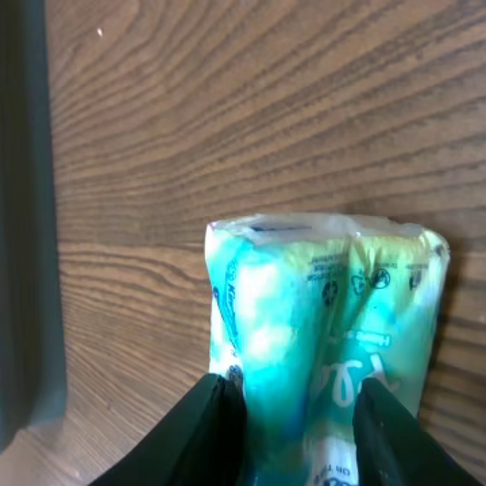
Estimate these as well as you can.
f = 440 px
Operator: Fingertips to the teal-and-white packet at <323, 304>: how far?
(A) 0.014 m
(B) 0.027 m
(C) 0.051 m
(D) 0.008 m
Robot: (B)
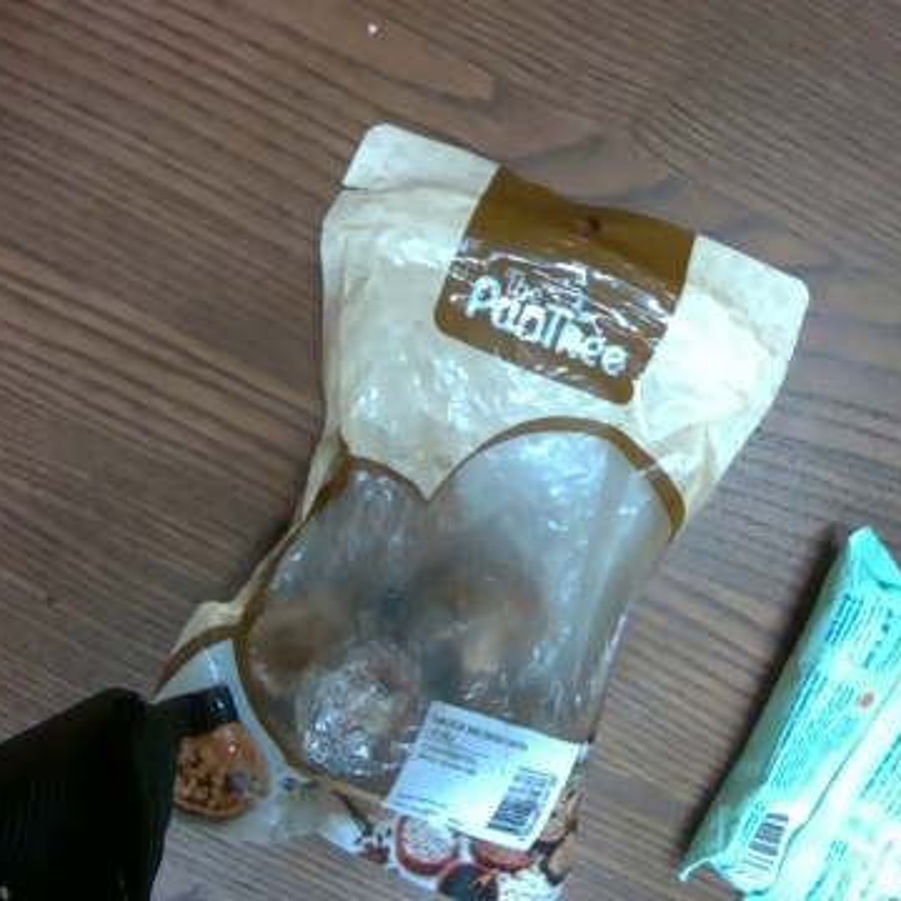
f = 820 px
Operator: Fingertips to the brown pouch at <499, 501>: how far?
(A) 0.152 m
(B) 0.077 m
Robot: (A)
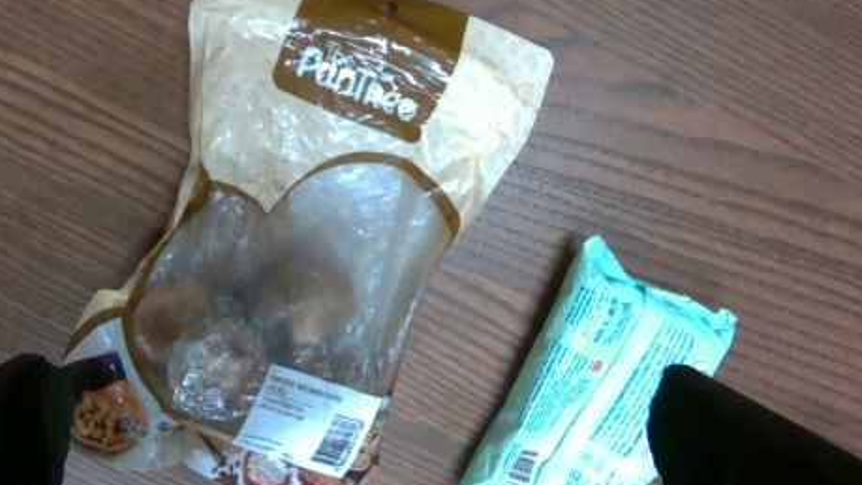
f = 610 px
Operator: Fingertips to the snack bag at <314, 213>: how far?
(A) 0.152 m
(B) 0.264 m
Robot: (A)
